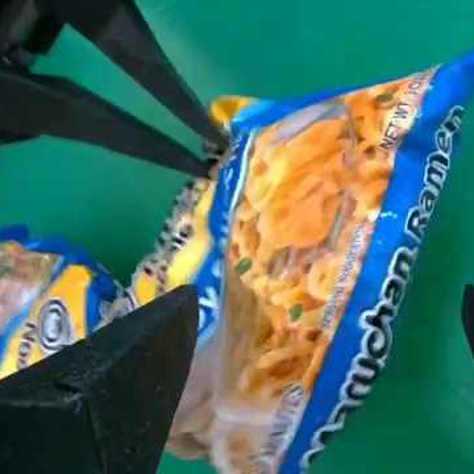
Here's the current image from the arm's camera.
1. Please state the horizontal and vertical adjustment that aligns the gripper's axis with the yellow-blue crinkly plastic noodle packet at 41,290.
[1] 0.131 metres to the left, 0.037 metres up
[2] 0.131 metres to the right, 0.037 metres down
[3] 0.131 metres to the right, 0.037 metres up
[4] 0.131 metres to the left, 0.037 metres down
4
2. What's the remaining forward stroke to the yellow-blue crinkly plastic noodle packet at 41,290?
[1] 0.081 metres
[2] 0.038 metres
1
